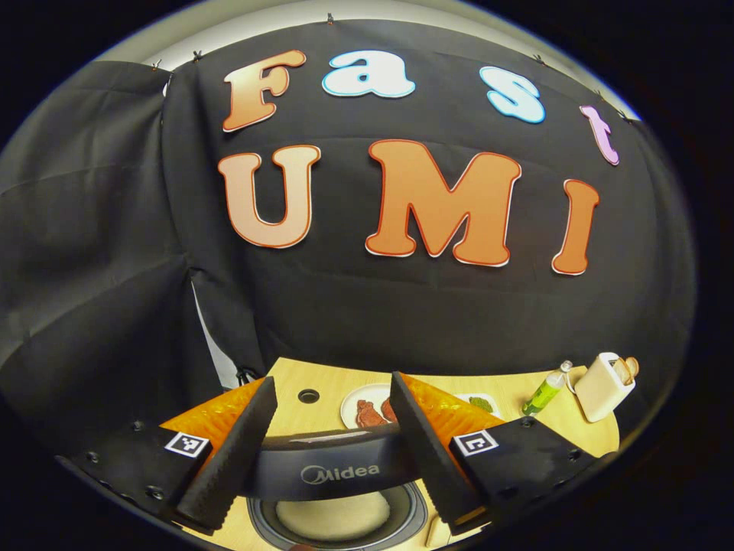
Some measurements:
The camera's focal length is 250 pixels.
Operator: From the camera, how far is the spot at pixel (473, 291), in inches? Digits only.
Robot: 23.9
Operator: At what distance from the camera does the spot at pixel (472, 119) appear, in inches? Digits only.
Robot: 17.3
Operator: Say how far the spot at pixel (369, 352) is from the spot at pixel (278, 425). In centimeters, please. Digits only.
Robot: 37.3
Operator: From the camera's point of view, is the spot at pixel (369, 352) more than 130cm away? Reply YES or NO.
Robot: NO.
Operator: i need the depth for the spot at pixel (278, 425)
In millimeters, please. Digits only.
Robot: 451
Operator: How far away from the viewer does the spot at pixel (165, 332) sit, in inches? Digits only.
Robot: 23.0
